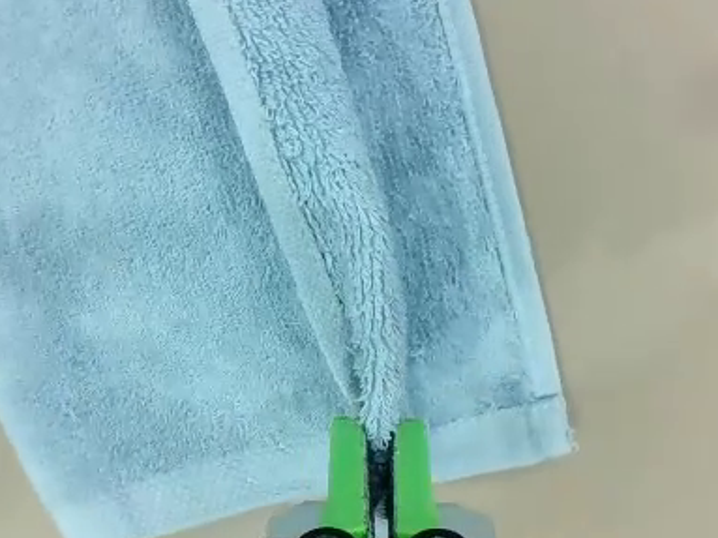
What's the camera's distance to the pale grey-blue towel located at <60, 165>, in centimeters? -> ~18 centimeters
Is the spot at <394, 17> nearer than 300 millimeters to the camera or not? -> yes
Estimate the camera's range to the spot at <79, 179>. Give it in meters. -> ~0.18 meters
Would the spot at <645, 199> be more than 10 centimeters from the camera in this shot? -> yes
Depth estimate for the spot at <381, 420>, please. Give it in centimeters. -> ~15 centimeters
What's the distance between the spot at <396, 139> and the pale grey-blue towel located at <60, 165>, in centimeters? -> ~10 centimeters
